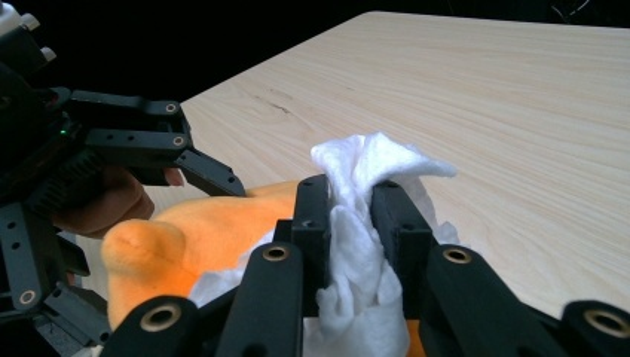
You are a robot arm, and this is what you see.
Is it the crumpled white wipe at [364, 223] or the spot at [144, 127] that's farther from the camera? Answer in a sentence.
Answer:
Between the spot at [144, 127] and the crumpled white wipe at [364, 223], the one that lies farther from the camera is the spot at [144, 127].
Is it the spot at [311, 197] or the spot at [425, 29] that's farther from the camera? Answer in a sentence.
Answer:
Between the spot at [425, 29] and the spot at [311, 197], the one that lies farther from the camera is the spot at [425, 29].
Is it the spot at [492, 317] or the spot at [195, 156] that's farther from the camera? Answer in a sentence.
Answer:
Between the spot at [195, 156] and the spot at [492, 317], the one that lies farther from the camera is the spot at [195, 156].
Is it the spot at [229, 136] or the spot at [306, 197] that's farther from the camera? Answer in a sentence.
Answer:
Between the spot at [306, 197] and the spot at [229, 136], the one that lies farther from the camera is the spot at [229, 136].
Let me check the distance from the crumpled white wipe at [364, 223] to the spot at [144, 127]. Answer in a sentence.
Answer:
The real-world distance between the crumpled white wipe at [364, 223] and the spot at [144, 127] is approximately 13.3 cm.
